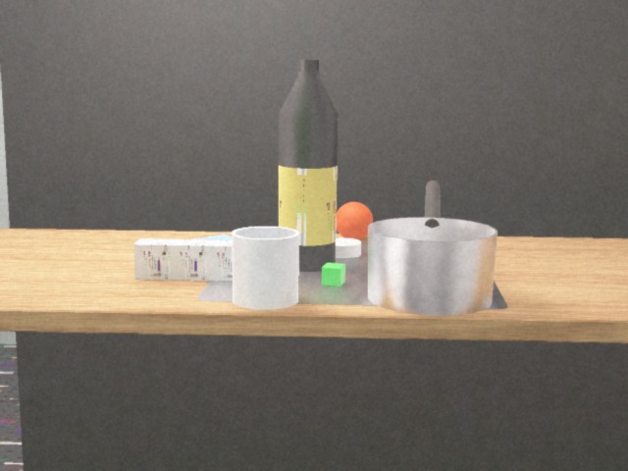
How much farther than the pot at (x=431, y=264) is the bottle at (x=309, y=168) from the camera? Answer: About 20 centimetres.
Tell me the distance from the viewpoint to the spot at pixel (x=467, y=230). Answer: About 124 centimetres.
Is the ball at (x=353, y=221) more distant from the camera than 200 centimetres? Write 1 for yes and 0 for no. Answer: 0
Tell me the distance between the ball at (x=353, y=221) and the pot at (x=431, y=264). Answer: About 44 centimetres.
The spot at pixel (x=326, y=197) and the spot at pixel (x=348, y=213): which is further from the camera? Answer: The spot at pixel (x=348, y=213).
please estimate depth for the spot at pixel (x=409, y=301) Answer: About 113 centimetres.
